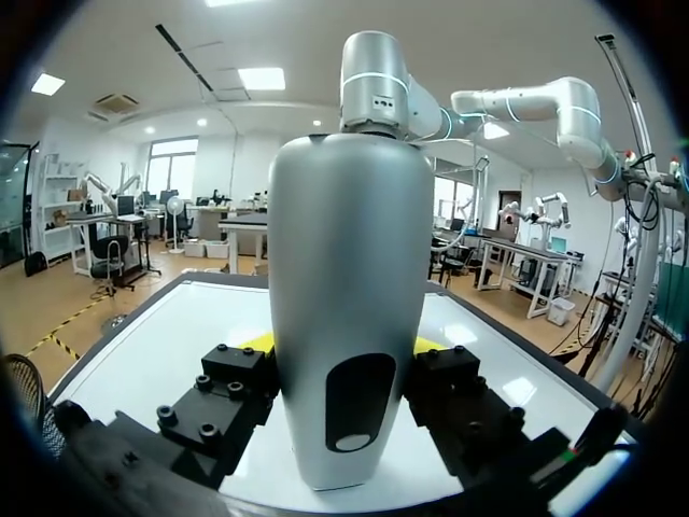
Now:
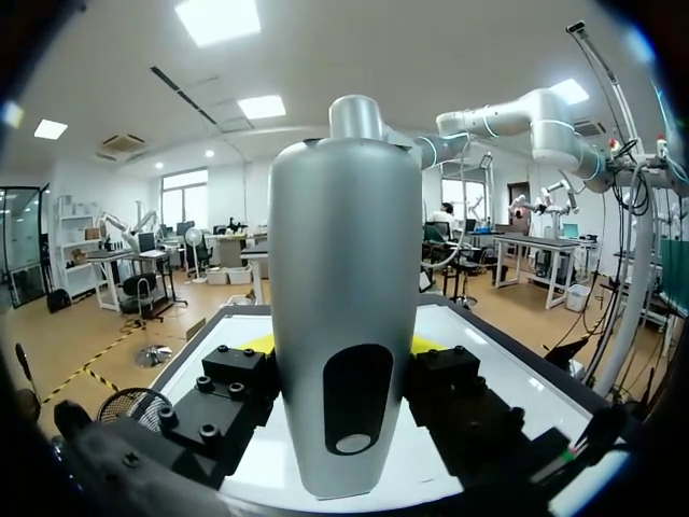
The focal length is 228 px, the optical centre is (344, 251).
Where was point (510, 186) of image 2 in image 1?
[502, 193]
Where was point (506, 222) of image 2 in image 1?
[493, 227]
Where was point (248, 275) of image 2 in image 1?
[225, 249]
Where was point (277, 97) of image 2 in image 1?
[279, 70]
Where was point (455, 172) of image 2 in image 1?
[449, 171]
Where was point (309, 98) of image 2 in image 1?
[312, 75]
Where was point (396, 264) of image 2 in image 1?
moved
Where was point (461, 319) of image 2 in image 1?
[464, 310]
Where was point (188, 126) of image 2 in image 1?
[185, 91]
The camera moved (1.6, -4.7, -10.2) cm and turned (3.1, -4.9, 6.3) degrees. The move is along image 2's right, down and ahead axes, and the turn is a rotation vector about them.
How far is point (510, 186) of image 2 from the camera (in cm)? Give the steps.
Match in image 1: (502, 193)
Lens distortion: too large to triangulate
Estimated depth ≈ 478.2 cm
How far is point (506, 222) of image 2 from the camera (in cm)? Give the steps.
Match in image 1: (493, 227)
Lens distortion: too large to triangulate
Estimated depth ≈ 489.1 cm
